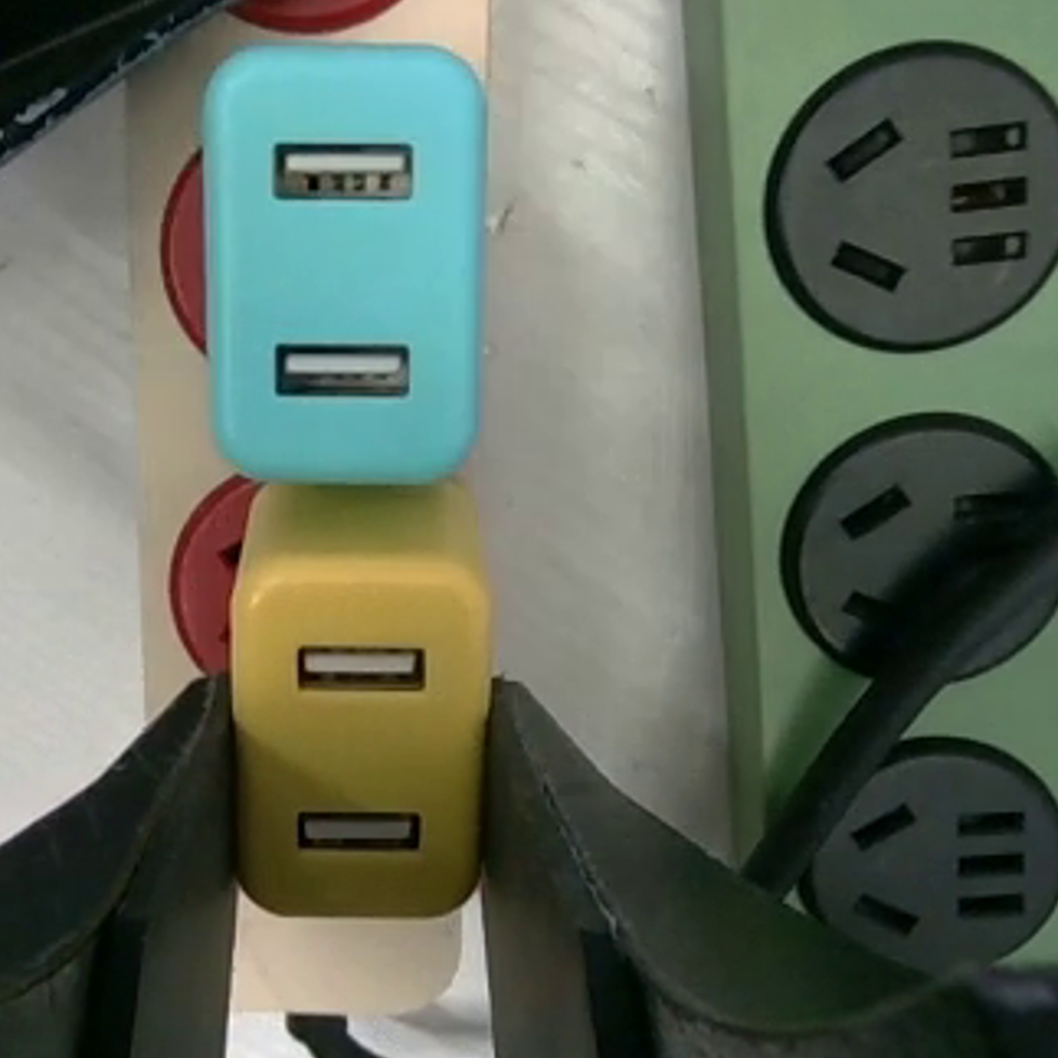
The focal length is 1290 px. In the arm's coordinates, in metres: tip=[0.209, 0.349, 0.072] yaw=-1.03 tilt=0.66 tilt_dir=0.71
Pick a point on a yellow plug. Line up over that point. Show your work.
Yellow plug: pixel (358, 604)
Going straight down, the gripper lands at: (416, 583)
Gap right in the picture ≈ 0.002 m
Gap up in the picture ≈ 0.017 m
Picture right, in the arm's axes = (cos(yaw), sin(yaw)) = (cos(-1.03), sin(-1.03)) = (0.515, -0.857)
Picture up, in the arm's axes = (-sin(yaw), cos(yaw)) = (0.857, 0.515)
Move = gap right * picture right + gap up * picture up = 0.002 * (0.515, -0.857) + 0.017 * (0.857, 0.515) = (0.016, 0.007) m
Goal = tip + move = (0.209, 0.349) + (0.016, 0.007) = (0.225, 0.356) m
Distance to move = sqrt(0.016^2 + 0.007^2) = 0.017 m
Lined up before moving (within 0.02 m)? 0.017 < 0.02, so yes
